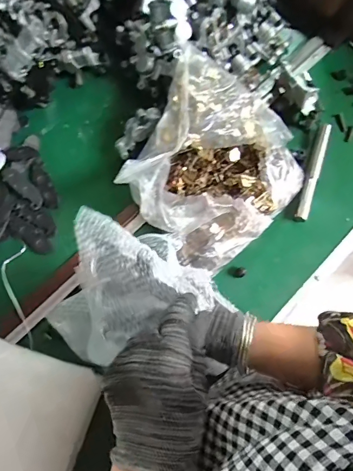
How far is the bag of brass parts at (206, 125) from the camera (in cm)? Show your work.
Edges: (172, 73), (299, 190)
True span ≈ 26.1 cm
Span in the image = √((299 − 172)² + (190 − 73)²) = 173 px
Focal length ≈ 370 px
Distance = focal length × true span / span in the image = 370 × 26.1 / 173 = 55.8 cm
